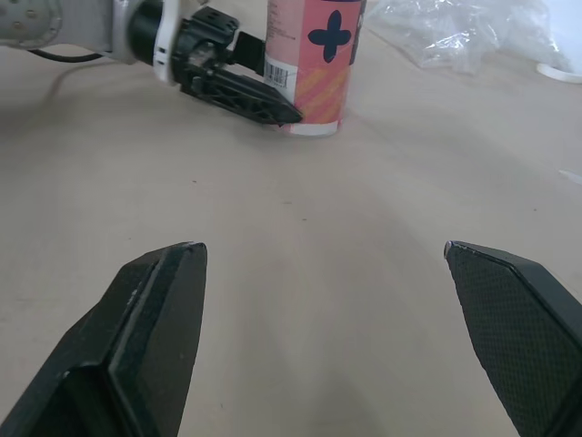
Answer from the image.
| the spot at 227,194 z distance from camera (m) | 0.22 |
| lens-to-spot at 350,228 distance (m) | 0.21 |
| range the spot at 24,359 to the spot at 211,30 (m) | 0.23 |
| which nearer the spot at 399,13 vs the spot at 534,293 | spot at 534,293 |
